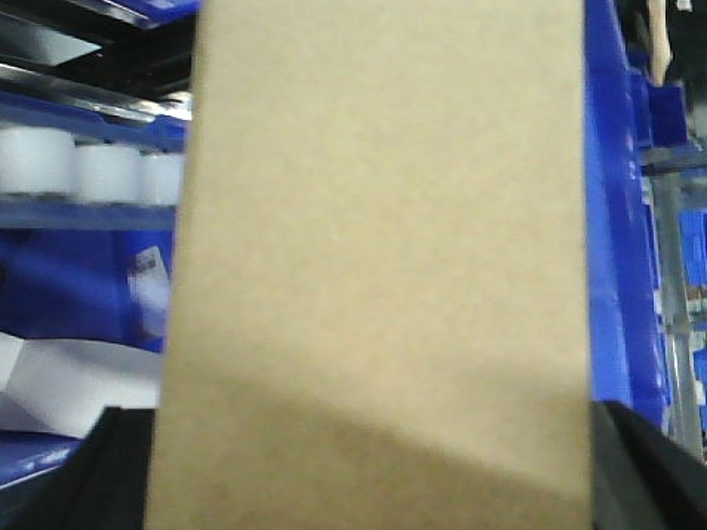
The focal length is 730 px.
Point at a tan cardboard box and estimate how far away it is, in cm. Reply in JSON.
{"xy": [377, 219], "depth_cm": 9.3}
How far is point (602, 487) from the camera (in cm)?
9.2
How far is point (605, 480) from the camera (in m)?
0.09
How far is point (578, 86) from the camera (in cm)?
9.4
